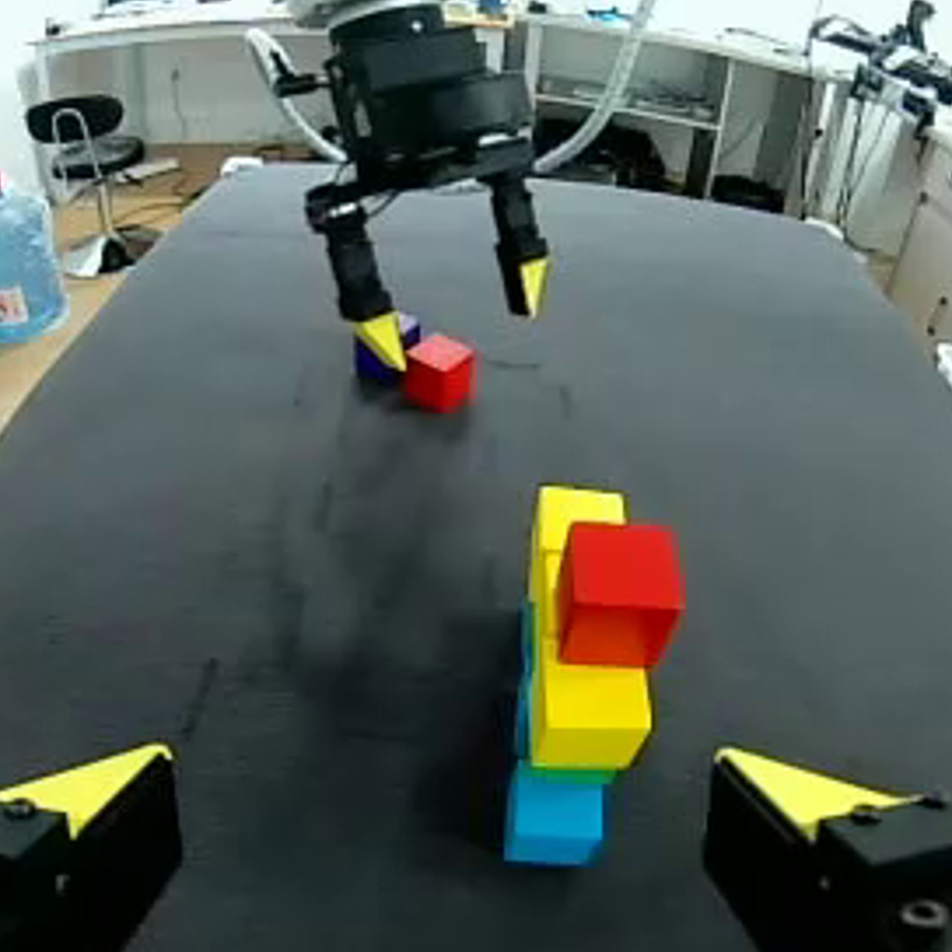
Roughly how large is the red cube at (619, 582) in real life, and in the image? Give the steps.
Actual size ~ 4.1 cm
Edge pixels: (619, 526), (619, 666)
Size in the image = 666 - 526 = 140 px
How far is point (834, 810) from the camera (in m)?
0.077
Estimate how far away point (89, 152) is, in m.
1.889
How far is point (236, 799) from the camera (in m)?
0.260
